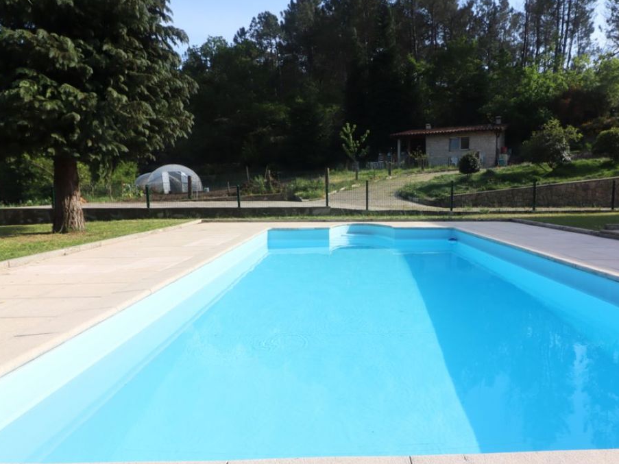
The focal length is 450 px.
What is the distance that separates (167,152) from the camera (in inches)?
1878

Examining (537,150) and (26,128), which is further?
(537,150)

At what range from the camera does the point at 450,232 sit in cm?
1191

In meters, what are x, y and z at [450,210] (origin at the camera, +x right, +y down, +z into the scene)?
(5.12, -0.77, 15.80)

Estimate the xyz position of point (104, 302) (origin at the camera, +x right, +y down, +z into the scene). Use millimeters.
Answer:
(-2004, 707, 4713)

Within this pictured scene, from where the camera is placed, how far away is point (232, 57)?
47.6 m

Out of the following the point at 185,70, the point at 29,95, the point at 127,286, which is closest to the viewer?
the point at 127,286

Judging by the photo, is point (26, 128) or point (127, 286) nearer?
point (127, 286)

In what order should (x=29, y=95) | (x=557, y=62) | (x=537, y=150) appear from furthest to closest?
(x=557, y=62) > (x=537, y=150) > (x=29, y=95)

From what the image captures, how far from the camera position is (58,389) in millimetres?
3495

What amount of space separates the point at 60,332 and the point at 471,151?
29.6 m

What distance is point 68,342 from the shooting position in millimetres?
3703

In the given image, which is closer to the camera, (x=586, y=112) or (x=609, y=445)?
(x=609, y=445)

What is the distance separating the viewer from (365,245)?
11795 millimetres

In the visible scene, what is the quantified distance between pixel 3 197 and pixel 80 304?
109ft

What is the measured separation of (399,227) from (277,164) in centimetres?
2882

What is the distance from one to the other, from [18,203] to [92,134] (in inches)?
847

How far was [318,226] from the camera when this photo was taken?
13.1 m

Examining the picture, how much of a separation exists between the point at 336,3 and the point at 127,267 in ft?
159

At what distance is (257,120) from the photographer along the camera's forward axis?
4177cm

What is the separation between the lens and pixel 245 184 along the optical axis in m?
25.8

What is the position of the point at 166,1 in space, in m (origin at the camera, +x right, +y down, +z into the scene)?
(-3.43, -5.62, 11.68)

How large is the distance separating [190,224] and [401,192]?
10.2m
